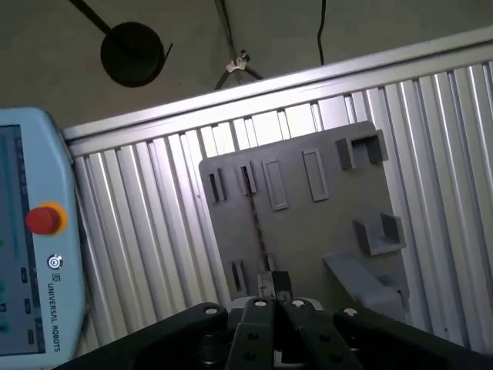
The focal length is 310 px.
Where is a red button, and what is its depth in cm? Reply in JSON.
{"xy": [43, 221], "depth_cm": 31.5}
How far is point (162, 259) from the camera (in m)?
0.367
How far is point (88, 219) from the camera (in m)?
0.365
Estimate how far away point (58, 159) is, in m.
0.331
